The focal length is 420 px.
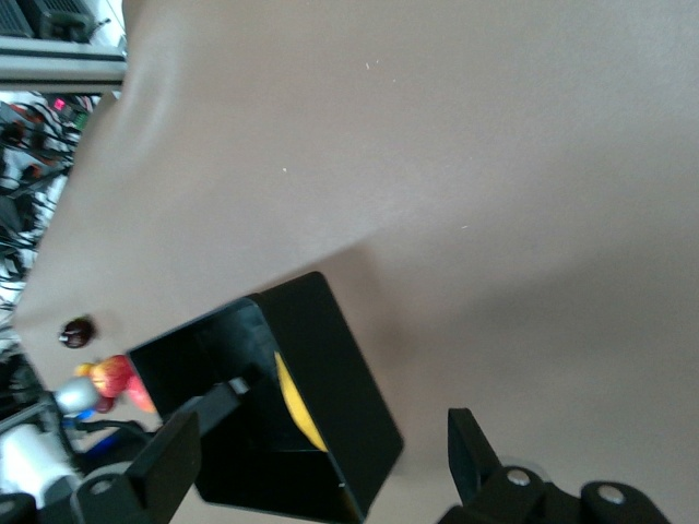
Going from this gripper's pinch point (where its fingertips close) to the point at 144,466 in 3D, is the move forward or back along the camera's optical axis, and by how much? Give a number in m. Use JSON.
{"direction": "back", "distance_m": 0.049}

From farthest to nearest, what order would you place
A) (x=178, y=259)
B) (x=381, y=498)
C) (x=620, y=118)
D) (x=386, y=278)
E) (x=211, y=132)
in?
(x=178, y=259)
(x=381, y=498)
(x=211, y=132)
(x=386, y=278)
(x=620, y=118)

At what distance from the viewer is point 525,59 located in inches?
10.93

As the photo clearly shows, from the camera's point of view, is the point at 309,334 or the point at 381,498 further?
the point at 381,498

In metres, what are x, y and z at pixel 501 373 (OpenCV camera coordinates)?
(0.130, 0.096, 0.367)

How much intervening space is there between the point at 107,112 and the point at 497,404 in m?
0.616

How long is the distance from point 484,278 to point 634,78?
6.60 inches

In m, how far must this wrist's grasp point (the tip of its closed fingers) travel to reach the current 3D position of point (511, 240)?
0.221

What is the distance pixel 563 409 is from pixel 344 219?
0.826 feet

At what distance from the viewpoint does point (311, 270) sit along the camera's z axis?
1.507 feet

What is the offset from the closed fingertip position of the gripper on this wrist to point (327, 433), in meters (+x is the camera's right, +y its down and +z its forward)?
(-0.012, 0.096, 0.222)

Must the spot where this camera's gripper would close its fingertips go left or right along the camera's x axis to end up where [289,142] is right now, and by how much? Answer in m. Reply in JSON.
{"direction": "left", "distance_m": 0.051}

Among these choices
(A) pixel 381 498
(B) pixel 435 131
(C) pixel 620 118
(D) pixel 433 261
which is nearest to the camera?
(C) pixel 620 118

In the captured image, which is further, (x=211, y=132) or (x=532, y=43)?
(x=211, y=132)

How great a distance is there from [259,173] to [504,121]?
0.855 feet

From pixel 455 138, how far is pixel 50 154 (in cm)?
71.9

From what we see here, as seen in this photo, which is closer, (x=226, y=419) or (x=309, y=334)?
(x=309, y=334)

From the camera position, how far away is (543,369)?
343mm

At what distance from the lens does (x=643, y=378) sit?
0.301 meters

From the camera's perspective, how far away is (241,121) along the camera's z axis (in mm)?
445

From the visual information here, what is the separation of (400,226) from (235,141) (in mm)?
215

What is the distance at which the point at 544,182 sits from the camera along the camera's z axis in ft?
0.971

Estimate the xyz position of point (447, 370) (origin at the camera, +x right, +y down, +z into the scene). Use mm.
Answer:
(90, 101, 400)

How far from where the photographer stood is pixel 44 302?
3.420 ft

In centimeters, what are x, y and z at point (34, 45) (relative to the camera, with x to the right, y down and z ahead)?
(-33.5, -23.0, 44.2)

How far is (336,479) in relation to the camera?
0.483 metres

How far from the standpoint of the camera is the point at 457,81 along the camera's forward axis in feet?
1.009
